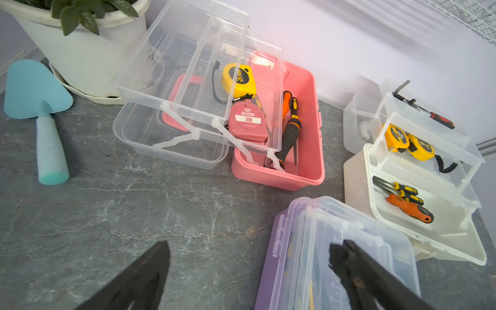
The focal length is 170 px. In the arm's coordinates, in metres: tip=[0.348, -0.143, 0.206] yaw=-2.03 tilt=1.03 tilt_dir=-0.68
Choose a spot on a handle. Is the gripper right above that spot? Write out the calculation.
Handle: pixel (52, 165)
Where the gripper would land: (205, 256)
Error right in the image ≈ -0.204 m
Error up in the image ≈ 0.093 m
Image right, in the arm's axes = (cos(yaw), sin(yaw)) = (cos(-2.03), sin(-2.03)) = (-0.443, -0.896)
Image up, in the arm's axes = (-sin(yaw), cos(yaw)) = (0.896, -0.443)
Move = error right × image right + error up × image up = -0.204 × (-0.443, -0.896) + 0.093 × (0.896, -0.443) = (0.174, 0.142) m
Target = tip + move = (0.348, -0.143) + (0.174, 0.142) = (0.522, -0.001) m
Length of the move = √(0.174² + 0.142²) = 0.225 m
Lined up (within 0.02 m)? 0.225 ≥ 0.02, so no
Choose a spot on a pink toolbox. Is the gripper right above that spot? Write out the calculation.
Pink toolbox: pixel (290, 179)
Where the gripper would land: (205, 256)
Error right in the image ≈ 0.110 m
Error up in the image ≈ 0.098 m
Image right, in the arm's axes = (cos(yaw), sin(yaw)) = (cos(-2.03), sin(-2.03)) = (-0.443, -0.896)
Image up, in the arm's axes = (-sin(yaw), cos(yaw)) = (0.896, -0.443)
Move = error right × image right + error up × image up = 0.110 × (-0.443, -0.896) + 0.098 × (0.896, -0.443) = (0.039, -0.142) m
Target = tip + move = (0.348, -0.143) + (0.039, -0.142) = (0.387, -0.285) m
Length of the move = √(0.039² + (-0.142)²) = 0.147 m
Lined up (within 0.02 m)? 0.147 ≥ 0.02, so no
